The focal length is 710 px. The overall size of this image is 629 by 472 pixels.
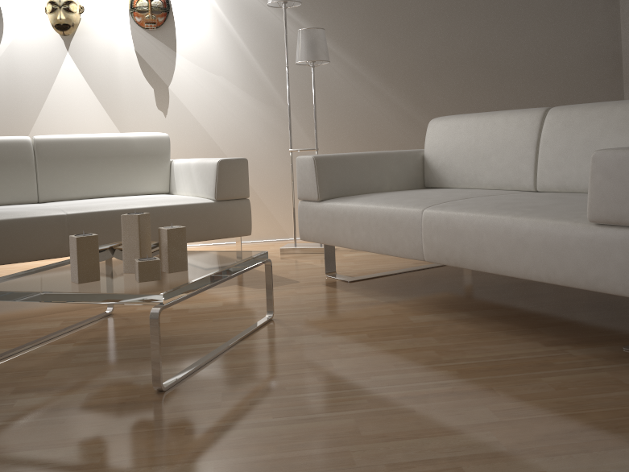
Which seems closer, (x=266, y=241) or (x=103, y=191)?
(x=103, y=191)

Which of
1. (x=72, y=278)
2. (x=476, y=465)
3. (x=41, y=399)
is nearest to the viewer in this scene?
(x=476, y=465)

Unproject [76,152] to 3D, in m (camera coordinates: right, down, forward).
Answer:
(-1.25, -0.44, 3.70)

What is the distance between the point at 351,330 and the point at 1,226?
1550mm

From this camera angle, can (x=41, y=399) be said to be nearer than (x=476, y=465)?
No

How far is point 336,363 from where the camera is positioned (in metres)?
2.07

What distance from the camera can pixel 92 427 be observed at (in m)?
1.70

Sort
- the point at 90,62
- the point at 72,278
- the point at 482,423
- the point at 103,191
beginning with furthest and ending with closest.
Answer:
1. the point at 90,62
2. the point at 103,191
3. the point at 72,278
4. the point at 482,423

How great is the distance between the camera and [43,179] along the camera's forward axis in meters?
3.60

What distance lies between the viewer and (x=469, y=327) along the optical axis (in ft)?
7.80

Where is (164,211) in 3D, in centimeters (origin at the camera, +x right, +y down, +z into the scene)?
(-70, -12, 331)

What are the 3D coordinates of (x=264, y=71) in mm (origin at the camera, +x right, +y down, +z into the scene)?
(-333, -1091, 4599)

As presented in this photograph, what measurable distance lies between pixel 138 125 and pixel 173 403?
120 inches

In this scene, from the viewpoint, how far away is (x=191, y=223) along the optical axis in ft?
11.1

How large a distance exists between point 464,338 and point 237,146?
2.73 meters

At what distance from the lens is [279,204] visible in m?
4.72

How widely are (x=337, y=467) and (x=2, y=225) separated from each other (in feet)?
6.82

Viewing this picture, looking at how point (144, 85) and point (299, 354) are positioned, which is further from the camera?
point (144, 85)

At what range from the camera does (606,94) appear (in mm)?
4896

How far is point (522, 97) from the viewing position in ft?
15.8

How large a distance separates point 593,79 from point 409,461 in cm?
417

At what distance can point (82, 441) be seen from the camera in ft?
5.32

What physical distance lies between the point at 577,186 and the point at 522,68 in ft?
7.87
